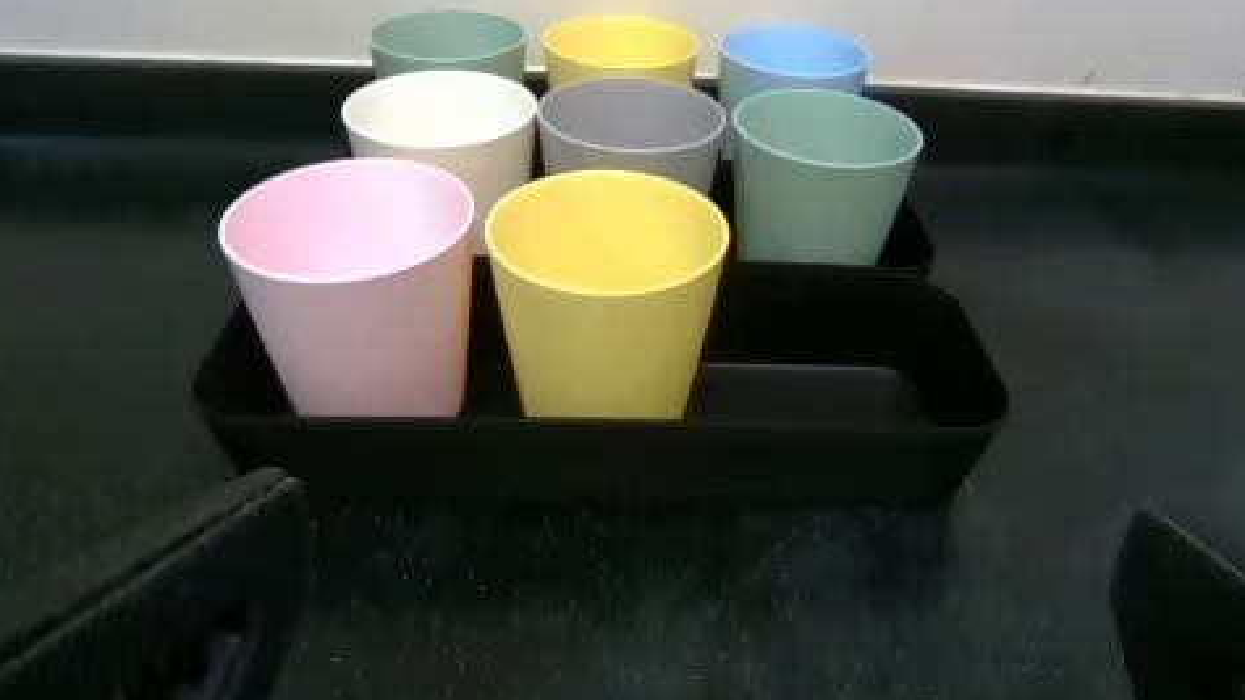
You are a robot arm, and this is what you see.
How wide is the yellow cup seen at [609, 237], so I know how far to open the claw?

Approximately 6.4 centimeters

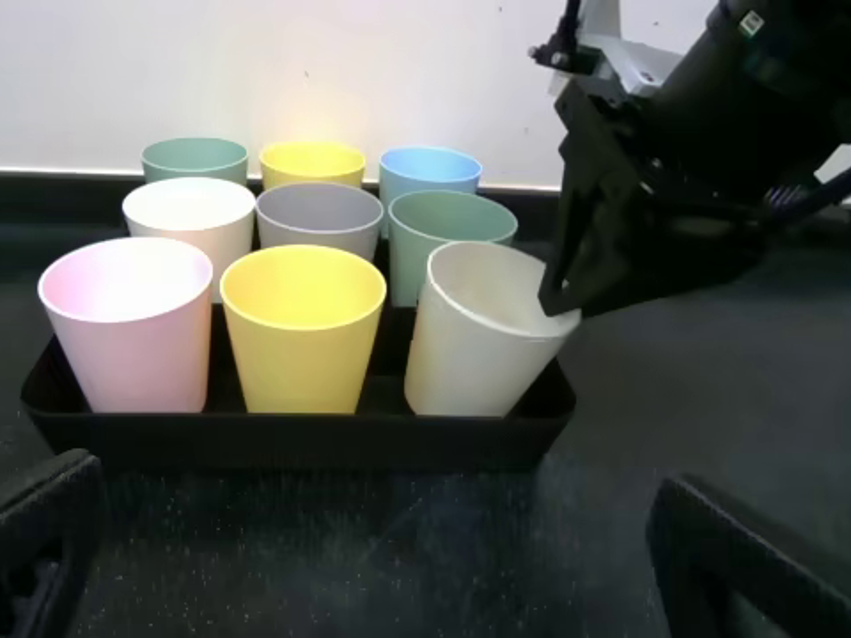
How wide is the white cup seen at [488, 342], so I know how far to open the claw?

Approximately 6.3 centimeters

